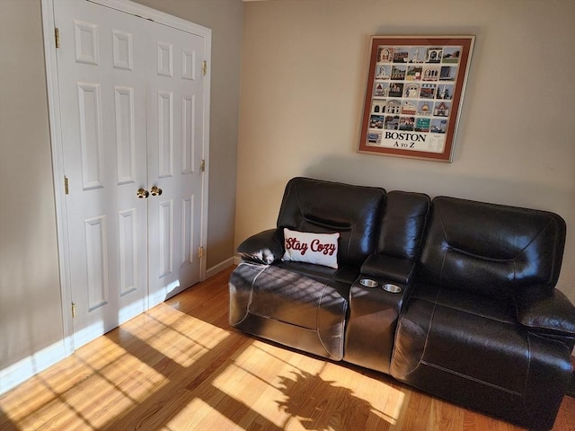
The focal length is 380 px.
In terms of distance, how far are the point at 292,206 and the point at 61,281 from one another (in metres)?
1.62

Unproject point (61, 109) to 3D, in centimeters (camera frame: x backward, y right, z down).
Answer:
(-202, -120, -56)

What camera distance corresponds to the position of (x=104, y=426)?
1.81m

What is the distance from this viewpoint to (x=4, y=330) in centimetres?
194

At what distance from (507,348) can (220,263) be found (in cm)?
243

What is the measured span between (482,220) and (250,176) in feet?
6.51

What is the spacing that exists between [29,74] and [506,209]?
2.81 meters

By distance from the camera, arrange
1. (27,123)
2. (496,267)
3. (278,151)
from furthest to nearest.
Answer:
1. (278,151)
2. (496,267)
3. (27,123)

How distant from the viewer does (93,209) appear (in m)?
2.30

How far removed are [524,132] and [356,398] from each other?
203 centimetres

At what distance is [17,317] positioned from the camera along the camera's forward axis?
1.99 metres

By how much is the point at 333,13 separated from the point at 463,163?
4.96ft

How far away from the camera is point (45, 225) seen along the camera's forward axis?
204cm

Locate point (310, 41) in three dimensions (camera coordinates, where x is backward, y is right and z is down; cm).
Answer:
(-308, 19, -141)

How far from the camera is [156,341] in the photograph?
2490 millimetres

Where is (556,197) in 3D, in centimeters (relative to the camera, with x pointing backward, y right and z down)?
(-254, 179, -12)

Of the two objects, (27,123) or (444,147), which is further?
(444,147)

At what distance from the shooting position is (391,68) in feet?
9.24

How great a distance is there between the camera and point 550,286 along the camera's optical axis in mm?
2248

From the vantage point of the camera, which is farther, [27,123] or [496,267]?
[496,267]

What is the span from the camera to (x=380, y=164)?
3.02 meters

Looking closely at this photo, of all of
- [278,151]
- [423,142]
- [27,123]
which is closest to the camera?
[27,123]
